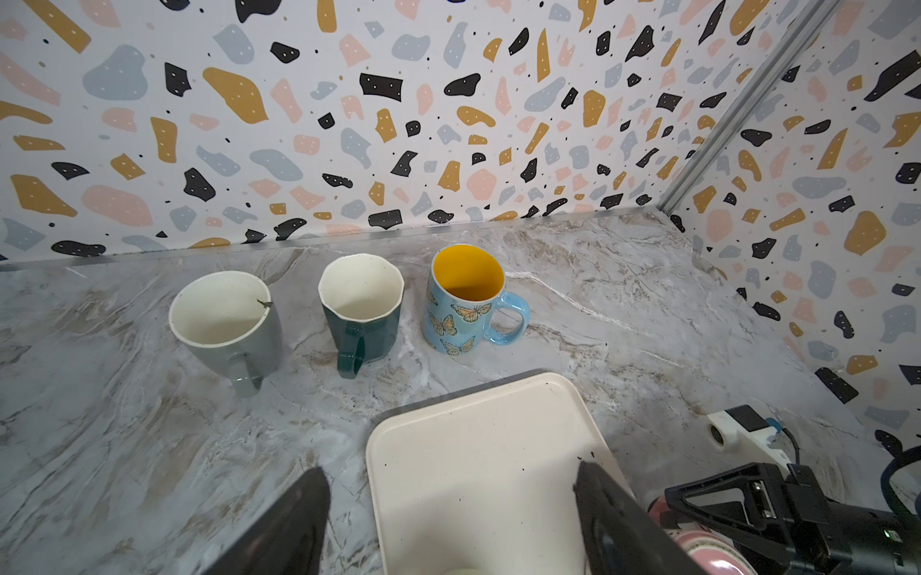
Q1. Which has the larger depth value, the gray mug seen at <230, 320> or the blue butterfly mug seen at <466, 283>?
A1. The blue butterfly mug.

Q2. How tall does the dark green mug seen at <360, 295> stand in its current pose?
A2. 113 mm.

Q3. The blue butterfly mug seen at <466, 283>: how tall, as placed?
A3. 116 mm.

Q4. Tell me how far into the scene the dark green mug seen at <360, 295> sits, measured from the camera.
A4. 384 mm.

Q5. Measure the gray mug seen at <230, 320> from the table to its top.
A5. 103 mm.

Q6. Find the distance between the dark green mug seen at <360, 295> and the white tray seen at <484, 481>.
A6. 239 mm.

